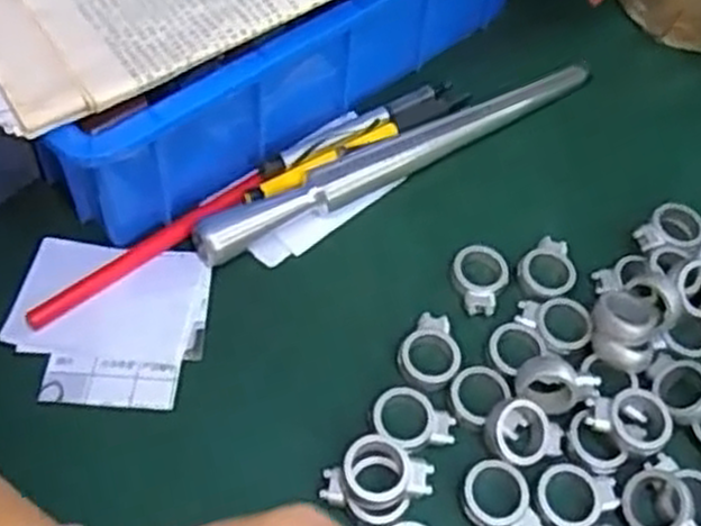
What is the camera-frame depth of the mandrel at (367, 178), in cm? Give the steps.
Edges: (195, 250), (586, 68)
Real size across the view: about 21.8 cm
Apparent size = sqrt((586 - 195)^2 + (250 - 68)^2) = 431 px
Focal length: about 850 px
Distance = focal length * real size / apparent size = 850 * 21.8 / 431 = 43.0 cm
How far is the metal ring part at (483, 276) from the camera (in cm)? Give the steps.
Edges: (480, 244), (480, 315)
Real size across the view: about 3.3 cm
Apparent size = 315 - 244 = 71 px
Distance = focal length * real size / apparent size = 850 * 3.3 / 71 = 39.5 cm
